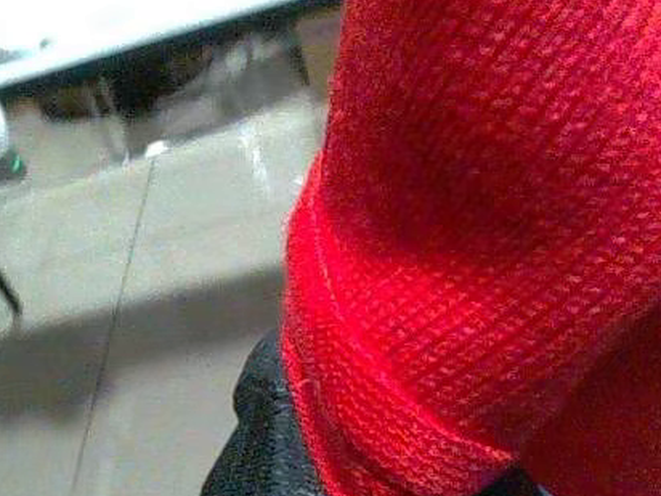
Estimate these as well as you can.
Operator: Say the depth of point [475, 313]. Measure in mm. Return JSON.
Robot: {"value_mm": 54}
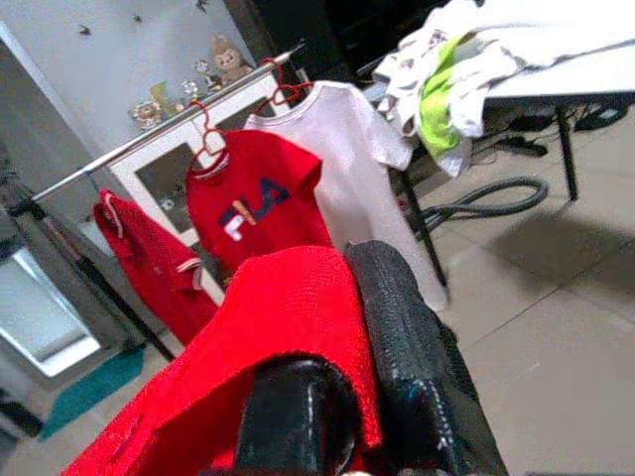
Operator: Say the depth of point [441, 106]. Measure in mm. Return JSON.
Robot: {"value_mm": 665}
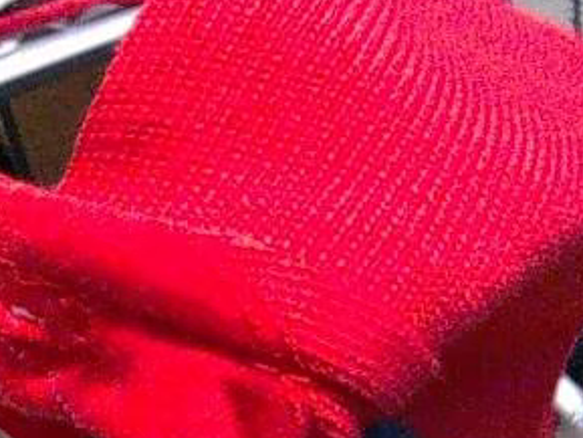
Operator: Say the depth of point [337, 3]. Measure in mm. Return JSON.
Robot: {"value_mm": 76}
